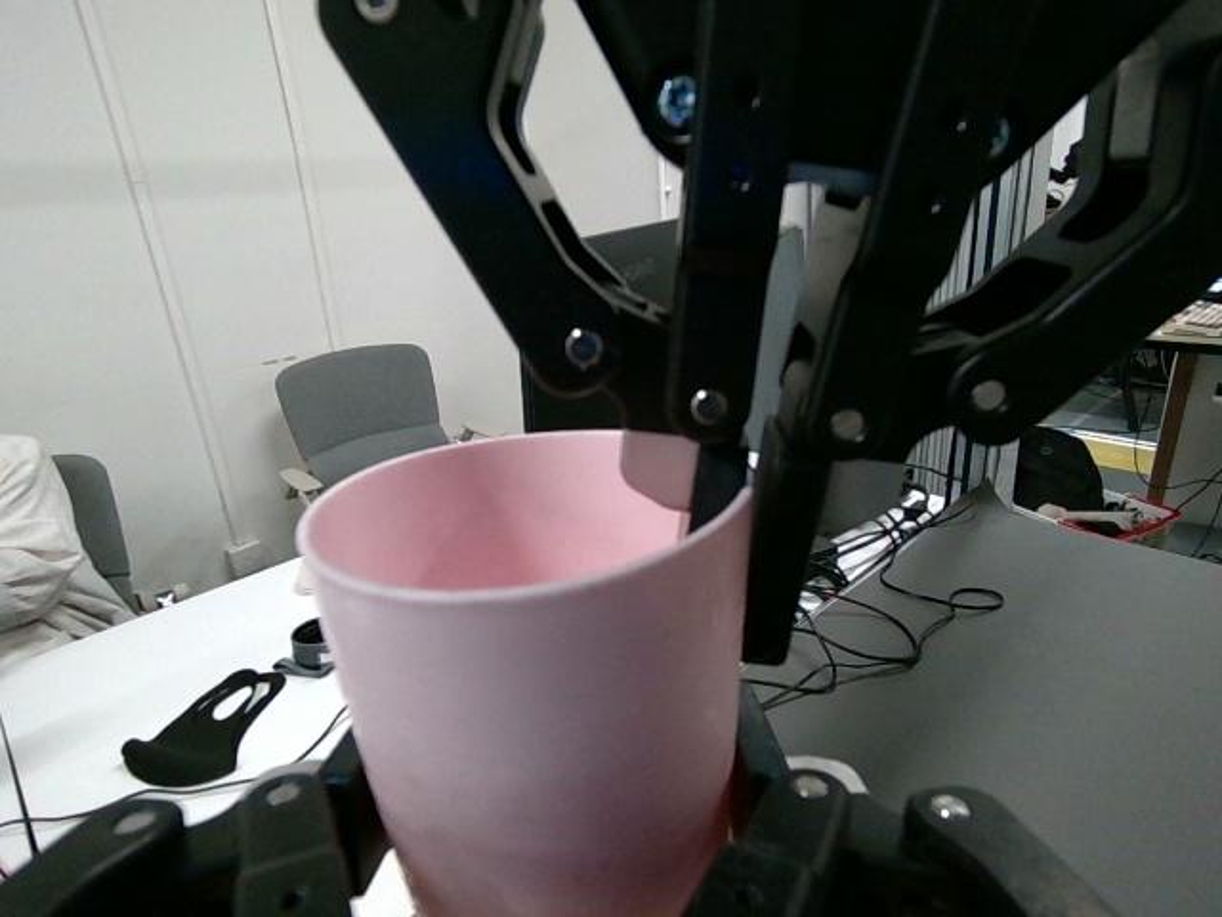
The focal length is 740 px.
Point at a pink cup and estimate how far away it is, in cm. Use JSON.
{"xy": [531, 631], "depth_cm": 8.4}
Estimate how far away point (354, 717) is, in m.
0.10
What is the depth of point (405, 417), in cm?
221.5
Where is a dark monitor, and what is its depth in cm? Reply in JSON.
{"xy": [642, 253], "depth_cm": 93.2}
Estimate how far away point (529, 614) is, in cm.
8.3
